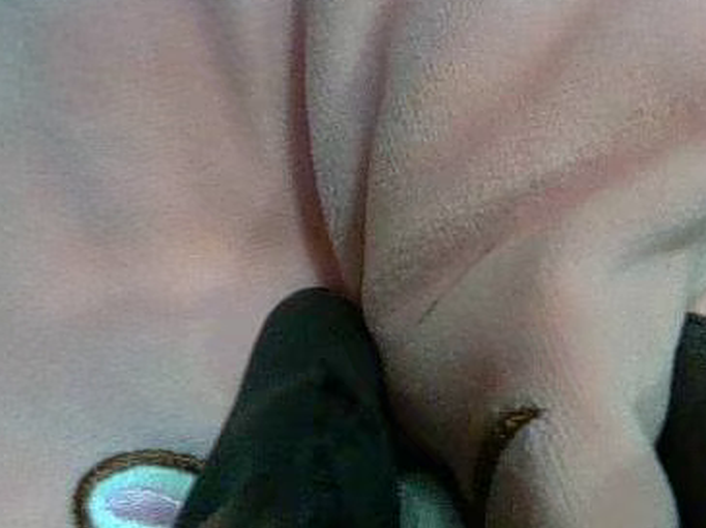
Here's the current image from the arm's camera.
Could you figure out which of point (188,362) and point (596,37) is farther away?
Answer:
Point (188,362)
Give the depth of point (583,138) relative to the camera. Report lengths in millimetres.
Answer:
72 millimetres
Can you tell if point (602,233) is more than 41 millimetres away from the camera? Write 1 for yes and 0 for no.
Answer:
1
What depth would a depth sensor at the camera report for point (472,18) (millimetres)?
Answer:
77 millimetres
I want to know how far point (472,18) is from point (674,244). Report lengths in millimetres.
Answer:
29 millimetres
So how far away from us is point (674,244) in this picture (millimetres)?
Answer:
70 millimetres
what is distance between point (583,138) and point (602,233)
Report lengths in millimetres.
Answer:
10 millimetres
